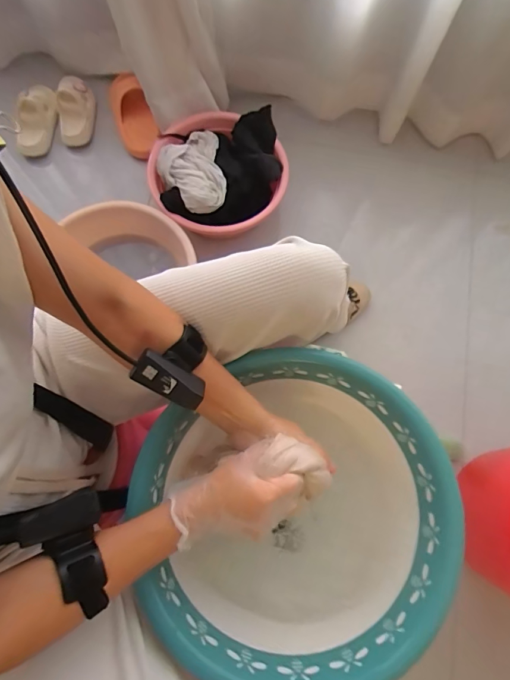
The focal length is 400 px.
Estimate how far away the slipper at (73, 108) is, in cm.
98.5
